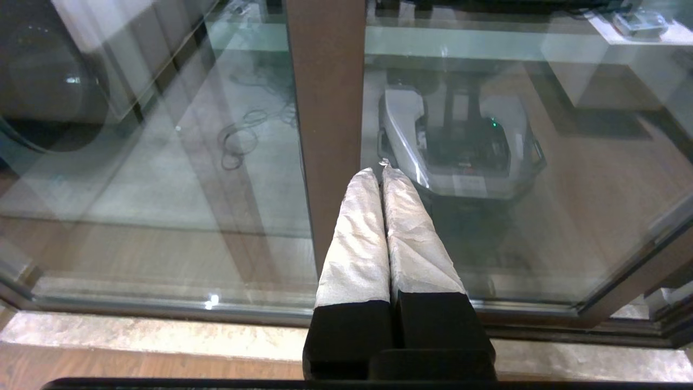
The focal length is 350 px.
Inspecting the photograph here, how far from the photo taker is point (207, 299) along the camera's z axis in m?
0.74

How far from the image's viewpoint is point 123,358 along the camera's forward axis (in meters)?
0.70

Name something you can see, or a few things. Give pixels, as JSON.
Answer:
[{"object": "round machine drum", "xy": [43, 82]}]
